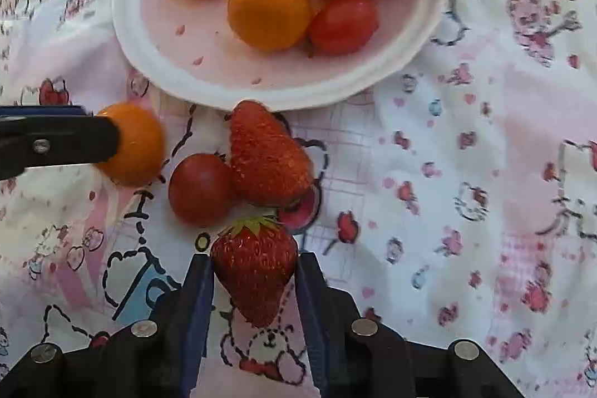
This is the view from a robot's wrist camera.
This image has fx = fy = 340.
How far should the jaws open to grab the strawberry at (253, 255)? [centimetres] About 3.0 cm across.
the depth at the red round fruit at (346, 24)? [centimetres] Looks like 15.1 cm.
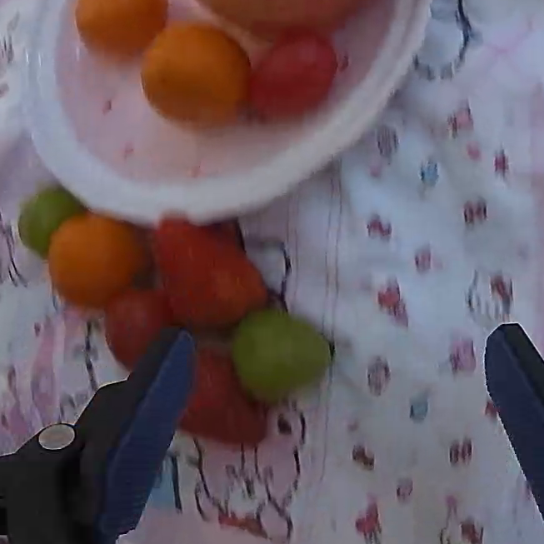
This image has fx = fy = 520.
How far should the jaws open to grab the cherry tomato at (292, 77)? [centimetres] About 3.8 cm across.
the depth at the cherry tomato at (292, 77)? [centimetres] Looks like 18.2 cm.
